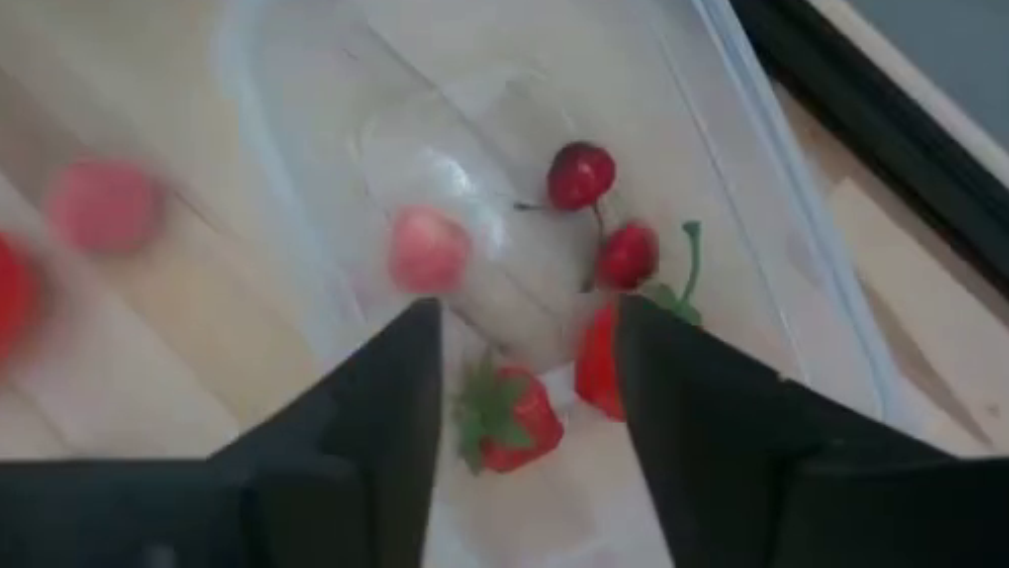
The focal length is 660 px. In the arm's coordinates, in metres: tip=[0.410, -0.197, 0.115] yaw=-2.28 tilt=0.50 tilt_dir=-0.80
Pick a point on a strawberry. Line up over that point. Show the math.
Strawberry: at (512, 417)
Going straight down, the gripper lands at: (478, 306)
Error right in the image ≈ 0.009 m
Error up in the image ≈ -0.035 m
Image right, in the arm's axes = (cos(yaw), sin(yaw)) = (cos(-2.28), sin(-2.28)) = (-0.651, -0.759)
Image up, in the arm's axes = (-sin(yaw), cos(yaw)) = (0.759, -0.651)
Move = error right × image right + error up × image up = 0.009 × (-0.651, -0.759) + (-0.035) × (0.759, -0.651) = (-0.032, 0.016) m
Goal = tip + move = (0.410, -0.197) + (-0.032, 0.016) = (0.378, -0.181) m
Distance to move = √((-0.032)² + 0.016²) = 0.036 m
Already lined up (within 0.02 m)? 0.036 ≥ 0.02, so no
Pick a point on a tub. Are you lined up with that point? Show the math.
Tub: at (506, 144)
Going straight down, the gripper lands at: (478, 306)
Error right in the image ≈ 0.011 m
Error up in the image ≈ 0.058 m
Image right, in the arm's axes = (cos(yaw), sin(yaw)) = (cos(-2.28), sin(-2.28)) = (-0.651, -0.759)
Image up, in the arm's axes = (-sin(yaw), cos(yaw)) = (0.759, -0.651)
Move = error right × image right + error up × image up = 0.011 × (-0.651, -0.759) + 0.058 × (0.759, -0.651) = (0.037, -0.046) m
Goal = tip + move = (0.410, -0.197) + (0.037, -0.046) = (0.447, -0.243) m
Distance to move = √(0.037² + (-0.046)²) = 0.059 m
Lined up (within 0.02 m)? 0.059 ≥ 0.02, so no
